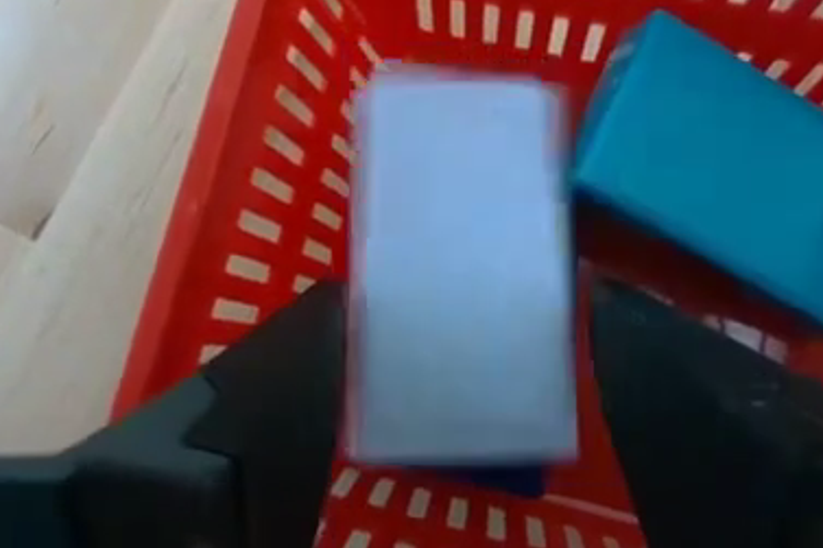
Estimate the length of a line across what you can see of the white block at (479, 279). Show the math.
Real span: about 3.3 cm
Endpoints: (348, 279), (573, 279)
Span in the image = 573 - 348 = 225 px
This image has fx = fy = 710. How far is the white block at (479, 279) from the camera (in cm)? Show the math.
Depth = focal length * real span / span in the image = 710 * 3.3 / 225 = 10.4 cm
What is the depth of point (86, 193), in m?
0.161
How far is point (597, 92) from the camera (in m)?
0.128
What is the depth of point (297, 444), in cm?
7.5
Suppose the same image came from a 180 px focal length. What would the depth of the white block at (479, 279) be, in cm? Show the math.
Depth = focal length * real span / span in the image = 180 * 3.3 / 225 = 2.6 cm
